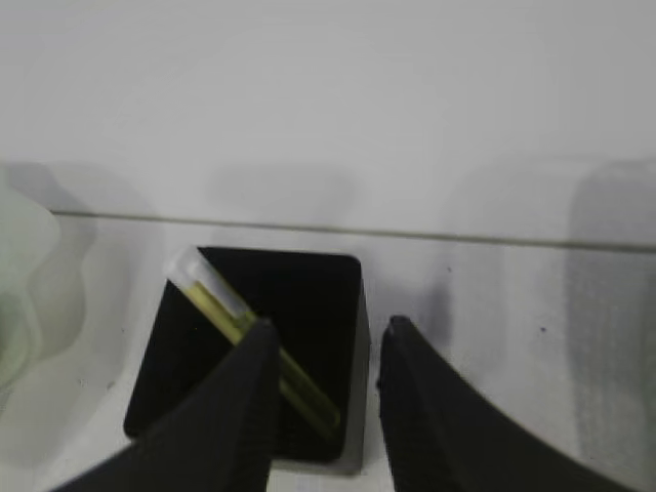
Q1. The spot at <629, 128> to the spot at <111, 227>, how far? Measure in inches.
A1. approximately 13.5 inches

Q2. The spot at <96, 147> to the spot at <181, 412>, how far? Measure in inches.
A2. approximately 13.5 inches

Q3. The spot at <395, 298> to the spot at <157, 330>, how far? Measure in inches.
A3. approximately 5.6 inches

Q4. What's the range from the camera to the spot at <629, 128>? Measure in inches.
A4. approximately 12.7 inches

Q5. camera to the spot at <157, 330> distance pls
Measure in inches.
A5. approximately 7.3 inches

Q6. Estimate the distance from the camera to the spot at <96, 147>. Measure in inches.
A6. approximately 14.7 inches

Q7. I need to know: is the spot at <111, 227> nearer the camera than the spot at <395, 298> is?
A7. nope

